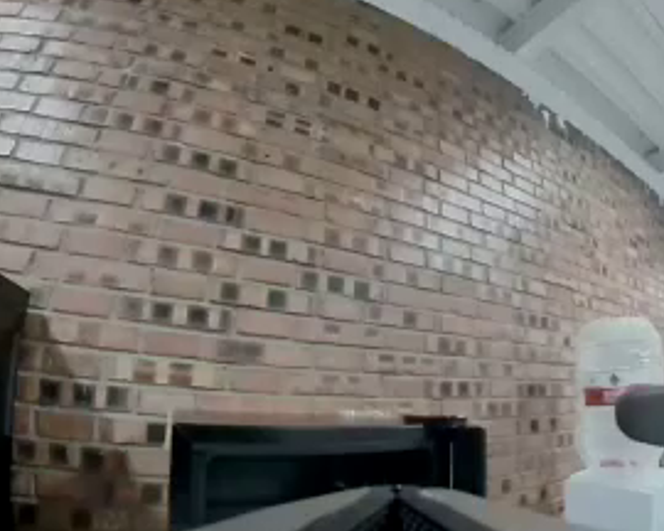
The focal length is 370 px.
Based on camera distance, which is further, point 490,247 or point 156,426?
point 490,247

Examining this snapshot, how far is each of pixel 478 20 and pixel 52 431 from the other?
2231 millimetres

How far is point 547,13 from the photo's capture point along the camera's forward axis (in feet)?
4.833

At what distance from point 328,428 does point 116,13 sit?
1.167 m

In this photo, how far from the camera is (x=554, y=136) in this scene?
5.108 ft

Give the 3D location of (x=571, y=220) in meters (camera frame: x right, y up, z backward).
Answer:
(1.028, 0.222, -1.420)

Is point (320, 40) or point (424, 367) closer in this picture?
point (424, 367)

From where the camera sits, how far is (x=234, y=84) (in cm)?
95.7

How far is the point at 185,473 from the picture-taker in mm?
346

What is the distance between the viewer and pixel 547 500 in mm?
969

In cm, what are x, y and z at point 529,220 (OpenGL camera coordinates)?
(73.9, 18.7, -128.6)

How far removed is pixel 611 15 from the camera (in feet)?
4.846

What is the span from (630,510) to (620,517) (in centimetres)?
3.7

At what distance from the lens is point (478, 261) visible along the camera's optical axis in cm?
111.7

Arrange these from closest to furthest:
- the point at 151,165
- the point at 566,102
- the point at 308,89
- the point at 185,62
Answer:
the point at 151,165 < the point at 185,62 < the point at 308,89 < the point at 566,102

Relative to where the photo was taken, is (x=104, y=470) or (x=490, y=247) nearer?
(x=104, y=470)

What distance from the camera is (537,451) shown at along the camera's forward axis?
1.007 metres

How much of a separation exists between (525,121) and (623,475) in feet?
4.672

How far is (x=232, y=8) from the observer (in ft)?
3.376

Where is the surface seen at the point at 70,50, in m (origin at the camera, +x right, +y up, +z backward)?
(-0.669, 0.556, -0.808)

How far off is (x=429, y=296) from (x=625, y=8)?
1944mm

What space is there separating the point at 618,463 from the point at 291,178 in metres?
1.141

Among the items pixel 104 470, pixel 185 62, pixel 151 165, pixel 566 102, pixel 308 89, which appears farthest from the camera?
pixel 566 102
